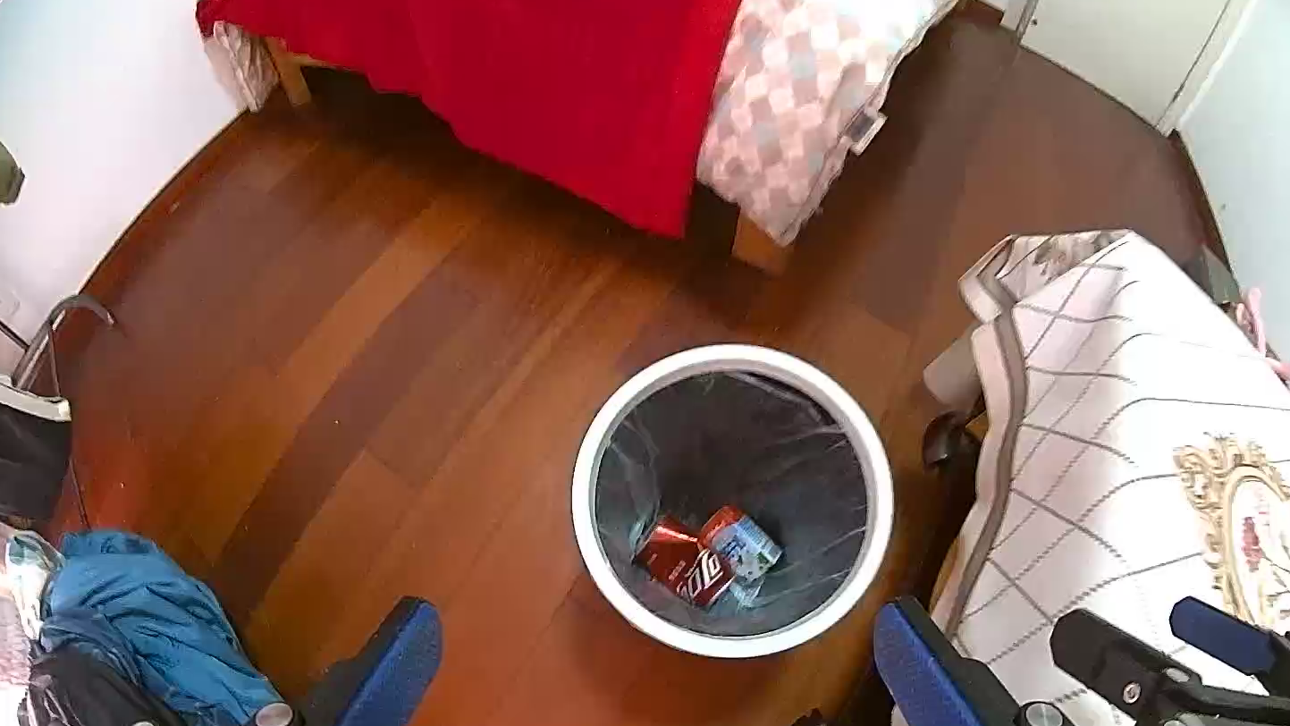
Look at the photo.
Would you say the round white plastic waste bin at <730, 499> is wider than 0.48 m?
No.
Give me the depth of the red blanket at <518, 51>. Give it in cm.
59.4 cm.
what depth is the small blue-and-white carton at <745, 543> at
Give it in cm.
61.1 cm.
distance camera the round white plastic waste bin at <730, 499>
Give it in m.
0.623 m.
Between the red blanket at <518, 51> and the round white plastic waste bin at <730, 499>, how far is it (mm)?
661 mm.
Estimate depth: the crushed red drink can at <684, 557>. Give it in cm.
60.8 cm.
